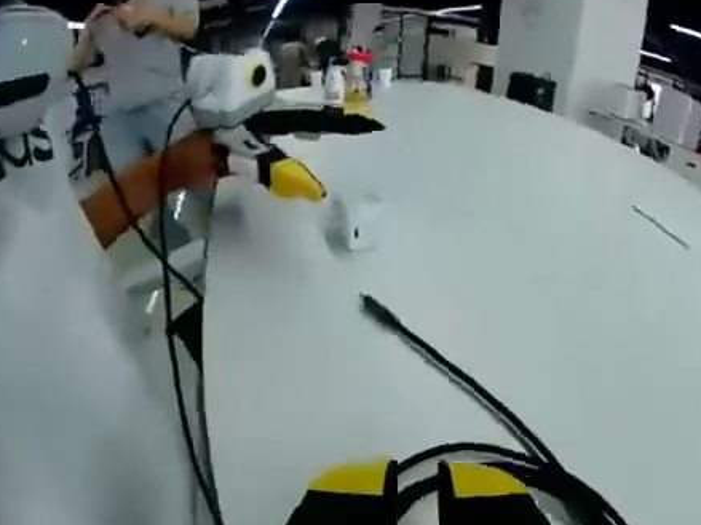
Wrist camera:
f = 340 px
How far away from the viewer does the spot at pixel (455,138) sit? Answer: roughly 622mm
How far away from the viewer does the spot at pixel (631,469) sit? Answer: roughly 109mm
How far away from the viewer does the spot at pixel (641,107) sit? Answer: roughly 1772mm
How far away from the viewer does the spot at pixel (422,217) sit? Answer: roughly 339mm
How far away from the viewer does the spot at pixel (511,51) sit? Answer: roughly 2655mm
